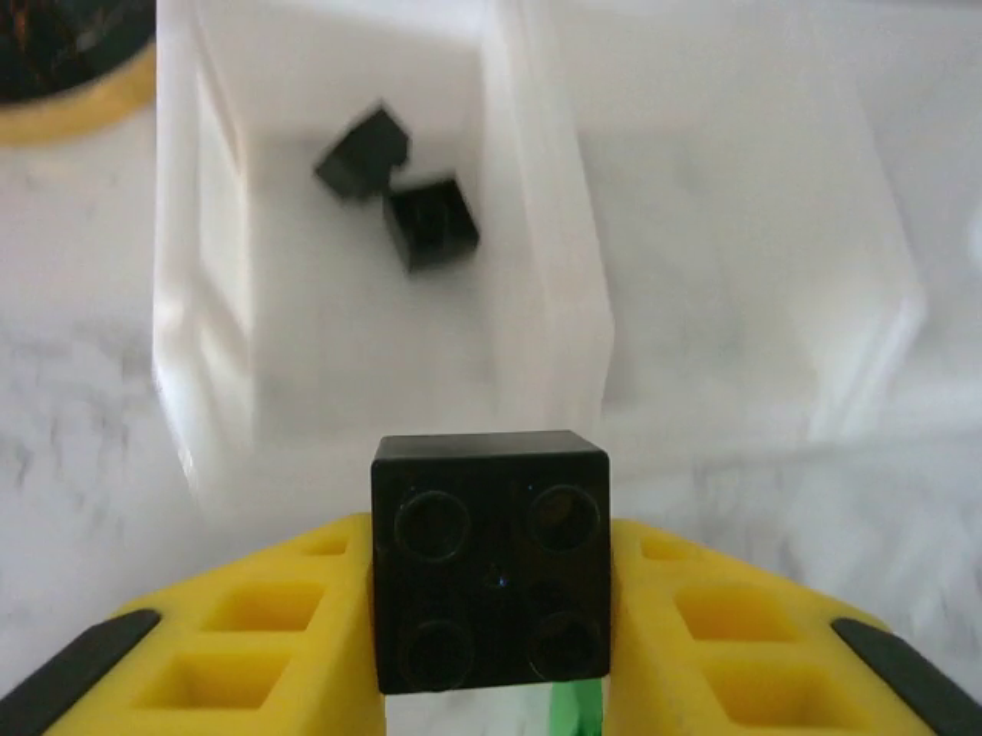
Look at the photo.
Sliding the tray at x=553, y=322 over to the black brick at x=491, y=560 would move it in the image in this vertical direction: down.
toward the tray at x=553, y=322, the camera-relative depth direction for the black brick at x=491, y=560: farther
